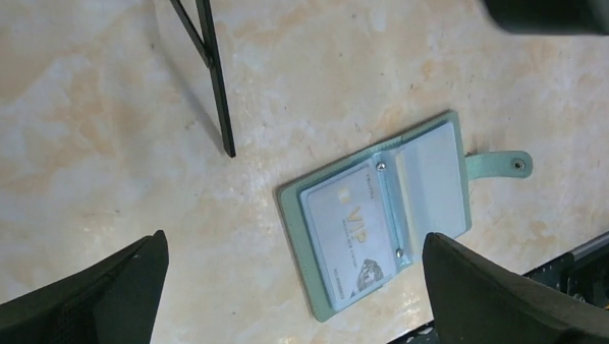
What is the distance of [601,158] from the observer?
1.508 ft

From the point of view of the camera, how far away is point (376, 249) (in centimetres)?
31.4

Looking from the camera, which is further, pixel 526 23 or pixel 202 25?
pixel 202 25

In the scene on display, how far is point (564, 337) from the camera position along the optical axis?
0.070 metres

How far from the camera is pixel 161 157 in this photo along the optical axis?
0.238 meters

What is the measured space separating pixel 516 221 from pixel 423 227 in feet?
0.419

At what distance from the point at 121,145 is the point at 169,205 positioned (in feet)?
0.138

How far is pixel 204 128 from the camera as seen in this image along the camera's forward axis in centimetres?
24.8

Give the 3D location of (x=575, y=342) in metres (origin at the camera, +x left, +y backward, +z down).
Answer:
(-0.042, -0.068, 0.026)

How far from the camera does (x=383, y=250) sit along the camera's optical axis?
0.317 metres

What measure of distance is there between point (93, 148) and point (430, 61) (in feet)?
0.763

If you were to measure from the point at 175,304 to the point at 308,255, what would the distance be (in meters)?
0.090

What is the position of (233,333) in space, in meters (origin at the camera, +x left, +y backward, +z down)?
(0.046, -0.280, 0.105)

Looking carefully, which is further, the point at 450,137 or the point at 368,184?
the point at 450,137

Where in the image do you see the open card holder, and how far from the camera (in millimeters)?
[379,213], 310 millimeters

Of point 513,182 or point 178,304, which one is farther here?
point 513,182

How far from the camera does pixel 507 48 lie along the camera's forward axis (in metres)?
0.361

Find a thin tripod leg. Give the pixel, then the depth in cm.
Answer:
(206, 55), 20.8 cm

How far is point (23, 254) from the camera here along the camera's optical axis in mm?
212
